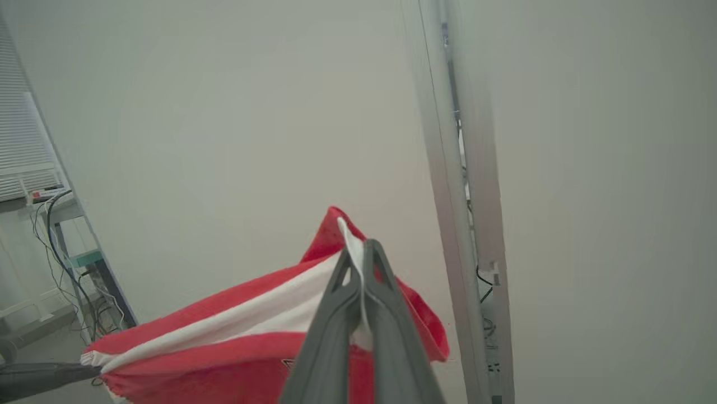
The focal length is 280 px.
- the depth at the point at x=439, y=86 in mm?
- about 304 mm
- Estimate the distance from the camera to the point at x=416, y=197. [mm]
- about 355 mm
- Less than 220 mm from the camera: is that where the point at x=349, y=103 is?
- no
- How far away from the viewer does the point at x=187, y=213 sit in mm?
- about 576 mm
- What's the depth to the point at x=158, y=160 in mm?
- about 562 mm
